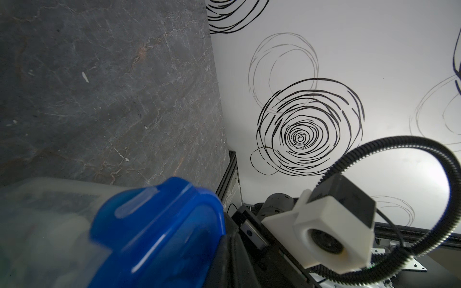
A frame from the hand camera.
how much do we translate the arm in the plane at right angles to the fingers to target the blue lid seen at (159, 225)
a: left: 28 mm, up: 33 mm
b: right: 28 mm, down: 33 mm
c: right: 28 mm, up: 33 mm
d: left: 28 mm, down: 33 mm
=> a
